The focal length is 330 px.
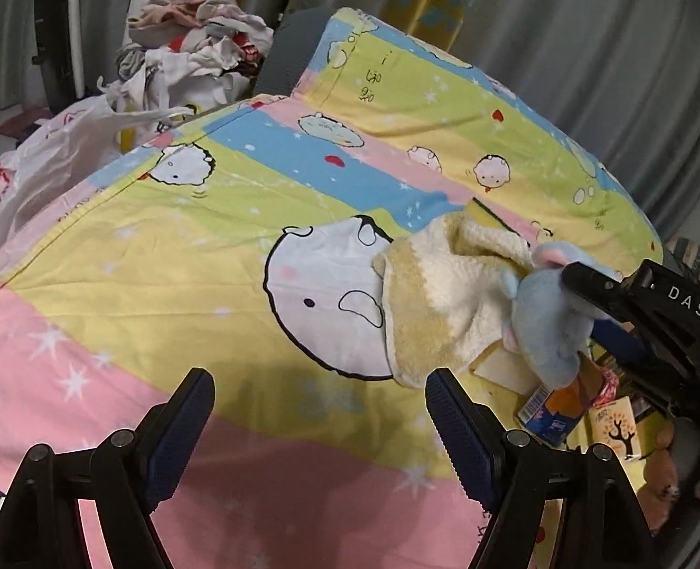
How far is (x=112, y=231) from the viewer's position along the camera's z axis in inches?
7.02

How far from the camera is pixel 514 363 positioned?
0.221 m

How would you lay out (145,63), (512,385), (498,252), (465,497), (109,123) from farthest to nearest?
1. (145,63)
2. (109,123)
3. (498,252)
4. (512,385)
5. (465,497)

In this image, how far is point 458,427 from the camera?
8.7 centimetres

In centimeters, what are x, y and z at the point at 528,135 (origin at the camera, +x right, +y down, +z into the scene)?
(34.6, -28.0, 50.7)

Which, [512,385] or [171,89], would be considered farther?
[171,89]

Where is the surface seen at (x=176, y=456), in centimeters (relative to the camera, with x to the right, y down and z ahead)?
(-4.7, 4.8, 7.2)

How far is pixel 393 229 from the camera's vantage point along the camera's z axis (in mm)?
321

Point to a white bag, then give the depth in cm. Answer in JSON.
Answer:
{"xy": [61, 150], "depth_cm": 26.7}

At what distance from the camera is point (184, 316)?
170 millimetres

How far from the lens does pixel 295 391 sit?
6.86 inches

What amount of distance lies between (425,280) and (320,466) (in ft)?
0.542

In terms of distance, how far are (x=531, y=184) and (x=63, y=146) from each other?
768mm

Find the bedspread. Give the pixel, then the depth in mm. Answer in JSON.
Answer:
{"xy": [166, 267], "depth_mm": 184}

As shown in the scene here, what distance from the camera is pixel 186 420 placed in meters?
0.083

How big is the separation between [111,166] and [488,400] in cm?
37.8

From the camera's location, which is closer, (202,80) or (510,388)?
(510,388)

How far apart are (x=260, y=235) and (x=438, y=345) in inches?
6.03

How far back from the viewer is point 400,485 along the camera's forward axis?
0.160 metres

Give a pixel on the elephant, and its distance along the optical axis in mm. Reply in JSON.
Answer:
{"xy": [552, 325], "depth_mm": 170}
